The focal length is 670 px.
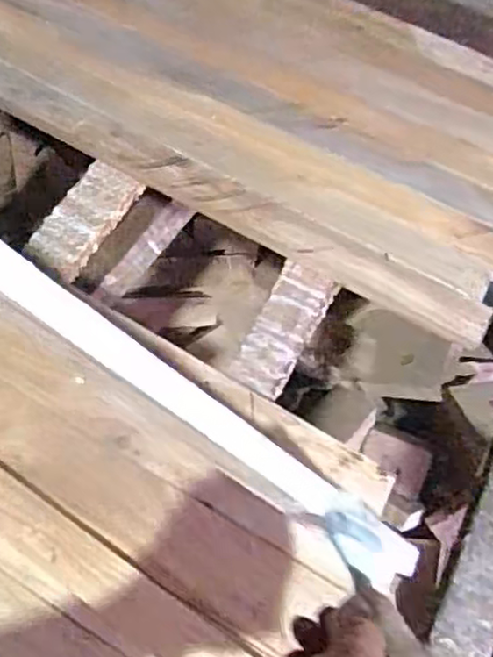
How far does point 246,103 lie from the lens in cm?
80.8

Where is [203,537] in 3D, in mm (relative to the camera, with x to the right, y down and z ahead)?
(-42, 173, 583)

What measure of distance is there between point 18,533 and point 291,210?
0.431m

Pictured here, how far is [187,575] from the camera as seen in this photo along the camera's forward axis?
0.566 metres

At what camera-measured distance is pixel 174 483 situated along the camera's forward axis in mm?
599

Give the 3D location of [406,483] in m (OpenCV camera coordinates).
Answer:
(0.253, 0.255, 1.221)

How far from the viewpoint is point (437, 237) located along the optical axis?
758mm

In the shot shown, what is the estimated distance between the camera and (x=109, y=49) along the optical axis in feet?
2.678

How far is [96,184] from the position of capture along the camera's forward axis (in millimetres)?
744

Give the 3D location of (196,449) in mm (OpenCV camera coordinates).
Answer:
(-51, 107, 615)

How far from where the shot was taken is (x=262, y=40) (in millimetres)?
850

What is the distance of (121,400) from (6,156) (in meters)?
0.868

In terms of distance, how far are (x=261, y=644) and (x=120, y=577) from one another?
4.68 inches

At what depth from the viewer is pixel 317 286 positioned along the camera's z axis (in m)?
0.733

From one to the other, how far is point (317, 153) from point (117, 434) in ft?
1.323

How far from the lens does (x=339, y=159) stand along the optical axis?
2.616ft

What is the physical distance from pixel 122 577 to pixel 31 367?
207 millimetres

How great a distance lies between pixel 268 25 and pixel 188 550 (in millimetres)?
652
